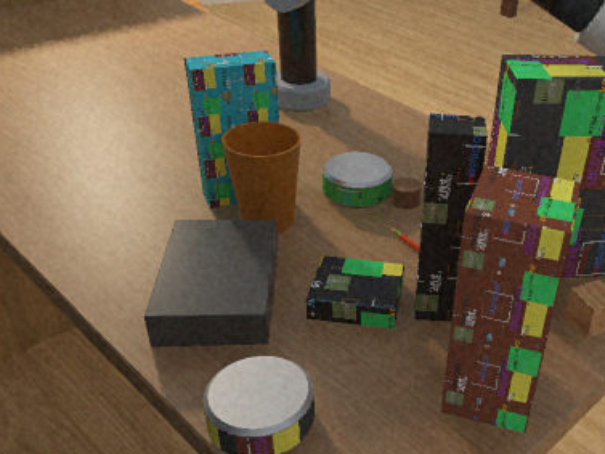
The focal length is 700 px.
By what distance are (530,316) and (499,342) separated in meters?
0.036

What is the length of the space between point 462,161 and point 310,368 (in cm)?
22.7

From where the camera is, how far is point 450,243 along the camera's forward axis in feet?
2.021

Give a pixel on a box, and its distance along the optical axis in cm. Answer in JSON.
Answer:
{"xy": [225, 108], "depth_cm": 78.9}

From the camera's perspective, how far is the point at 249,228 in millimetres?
747

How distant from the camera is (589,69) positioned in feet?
1.996

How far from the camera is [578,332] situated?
0.645m

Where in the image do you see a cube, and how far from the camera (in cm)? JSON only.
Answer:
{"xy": [592, 308], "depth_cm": 61.9}

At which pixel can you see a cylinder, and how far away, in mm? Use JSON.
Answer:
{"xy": [406, 193], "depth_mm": 826}

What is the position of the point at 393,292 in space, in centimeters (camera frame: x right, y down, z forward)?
(8.8, 6.3, 66.9)

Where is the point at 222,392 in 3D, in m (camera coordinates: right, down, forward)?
(-0.061, 0.130, 0.562)

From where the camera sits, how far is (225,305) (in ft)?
2.120

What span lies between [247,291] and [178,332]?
0.070m

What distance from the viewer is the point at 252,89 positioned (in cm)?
78.6

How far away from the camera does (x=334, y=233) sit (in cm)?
80.1

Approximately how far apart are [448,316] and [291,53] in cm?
52.6

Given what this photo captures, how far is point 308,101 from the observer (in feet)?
3.474
